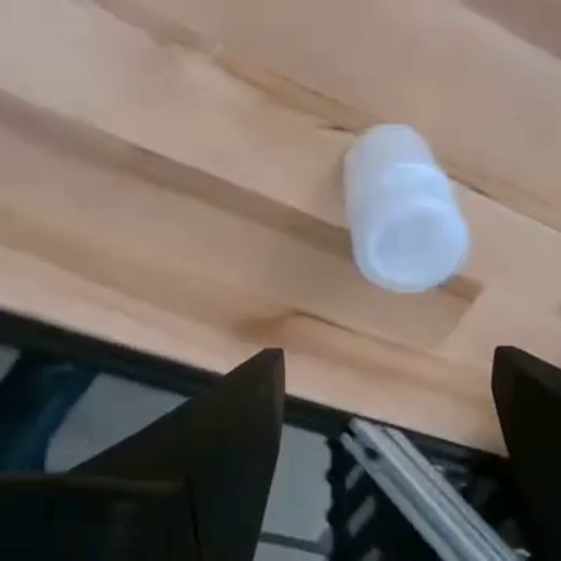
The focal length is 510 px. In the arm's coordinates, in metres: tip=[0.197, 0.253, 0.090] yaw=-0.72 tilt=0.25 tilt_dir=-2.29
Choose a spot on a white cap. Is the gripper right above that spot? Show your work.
White cap: at (405, 217)
Where the gripper would land: (389, 276)
Error right in the image ≈ 0.003 m
Error up in the image ≈ 0.017 m
Image right, in the arm's axes = (cos(yaw), sin(yaw)) = (cos(-0.72), sin(-0.72)) = (0.752, -0.659)
Image up, in the arm's axes = (-sin(yaw), cos(yaw)) = (0.659, 0.752)
Move = error right × image right + error up × image up = 0.003 × (0.752, -0.659) + 0.017 × (0.659, 0.752) = (0.013, 0.011) m
Target = tip + move = (0.197, 0.253) + (0.013, 0.011) = (0.210, 0.264) m
Length of the move = √(0.013² + 0.011²) = 0.017 m
Lined up (within 0.02 m)? 0.017 < 0.02, so yes
